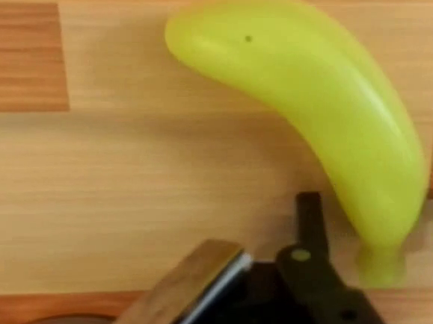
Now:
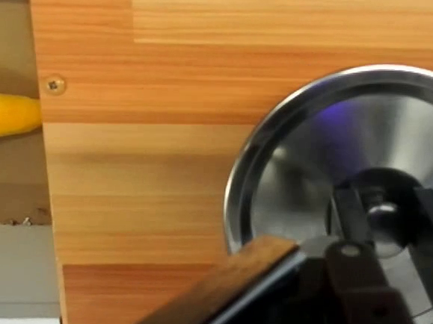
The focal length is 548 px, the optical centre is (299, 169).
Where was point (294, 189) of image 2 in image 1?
out of view
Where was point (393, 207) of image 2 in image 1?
moved
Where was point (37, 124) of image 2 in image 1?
out of view
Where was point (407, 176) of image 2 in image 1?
out of view
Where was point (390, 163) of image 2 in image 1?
out of view
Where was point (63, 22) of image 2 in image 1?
out of view
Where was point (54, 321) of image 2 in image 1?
out of view
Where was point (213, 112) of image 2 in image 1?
out of view
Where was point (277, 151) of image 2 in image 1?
out of view
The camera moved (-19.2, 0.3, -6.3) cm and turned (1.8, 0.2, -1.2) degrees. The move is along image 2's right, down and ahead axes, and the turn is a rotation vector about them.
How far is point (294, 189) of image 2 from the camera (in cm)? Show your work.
Same point in image 1: out of view, so can't triangulate
Estimated depth ≈ 18.0 cm
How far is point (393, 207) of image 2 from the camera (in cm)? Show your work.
Same point in image 1: it moved, so can't triangulate
Estimated depth ≈ 16.9 cm
